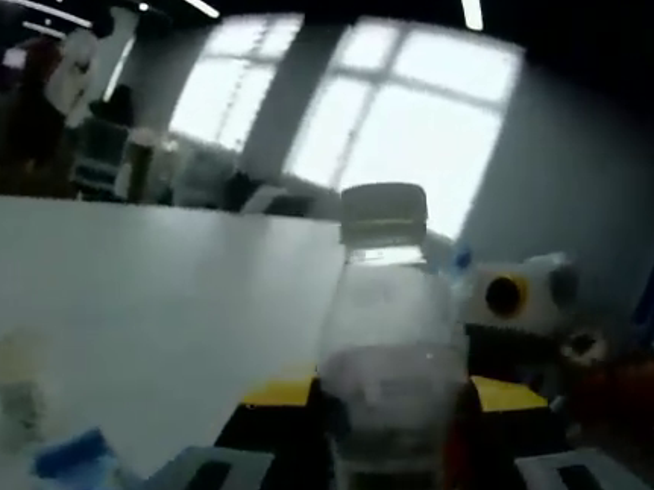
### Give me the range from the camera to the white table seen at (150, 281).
58.5 centimeters.

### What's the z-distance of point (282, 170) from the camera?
297.9 centimeters.

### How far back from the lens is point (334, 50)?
273.5 centimeters.

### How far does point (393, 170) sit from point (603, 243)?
176.3 centimeters.

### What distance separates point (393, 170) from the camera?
250.9 centimeters.

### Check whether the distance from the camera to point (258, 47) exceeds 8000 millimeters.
No.

